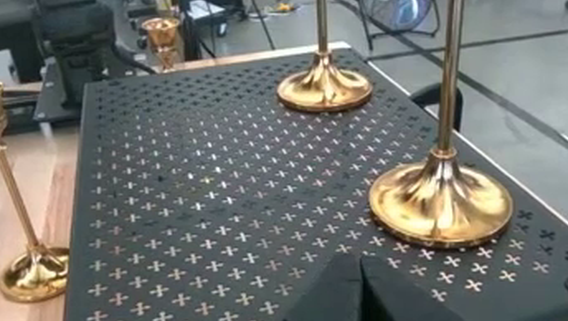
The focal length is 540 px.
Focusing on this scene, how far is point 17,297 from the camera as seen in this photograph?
420mm

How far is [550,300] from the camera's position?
201 millimetres

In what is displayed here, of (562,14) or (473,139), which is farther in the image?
(562,14)

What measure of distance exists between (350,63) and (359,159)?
156 mm

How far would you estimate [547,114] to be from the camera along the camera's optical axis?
242.8 cm

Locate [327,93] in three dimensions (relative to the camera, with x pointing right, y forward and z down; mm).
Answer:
(30, 366, -45)

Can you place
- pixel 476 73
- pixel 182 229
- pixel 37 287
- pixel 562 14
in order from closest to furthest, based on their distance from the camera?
pixel 182 229 < pixel 37 287 < pixel 476 73 < pixel 562 14

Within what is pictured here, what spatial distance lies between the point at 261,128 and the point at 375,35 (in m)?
3.312

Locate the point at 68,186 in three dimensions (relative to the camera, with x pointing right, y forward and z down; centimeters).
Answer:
(-22.4, 56.8, 2.7)

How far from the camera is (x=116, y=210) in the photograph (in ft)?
0.901

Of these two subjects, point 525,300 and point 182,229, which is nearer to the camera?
point 525,300

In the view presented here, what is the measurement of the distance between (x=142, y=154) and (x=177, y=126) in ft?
0.133

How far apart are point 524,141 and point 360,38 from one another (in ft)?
4.705

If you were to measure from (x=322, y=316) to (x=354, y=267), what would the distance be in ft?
0.073

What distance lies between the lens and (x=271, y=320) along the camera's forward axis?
7.99 inches

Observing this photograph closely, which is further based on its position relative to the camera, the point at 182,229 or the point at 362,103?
the point at 362,103

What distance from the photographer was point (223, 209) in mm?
270

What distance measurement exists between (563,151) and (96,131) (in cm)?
219.5

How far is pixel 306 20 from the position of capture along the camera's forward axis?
3747mm

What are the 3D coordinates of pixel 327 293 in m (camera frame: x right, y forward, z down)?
(0.007, 0.082, 0.021)

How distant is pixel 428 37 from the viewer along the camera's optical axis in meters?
3.435

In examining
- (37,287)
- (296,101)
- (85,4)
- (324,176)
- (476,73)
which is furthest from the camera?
(476,73)

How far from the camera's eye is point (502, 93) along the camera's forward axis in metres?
2.666
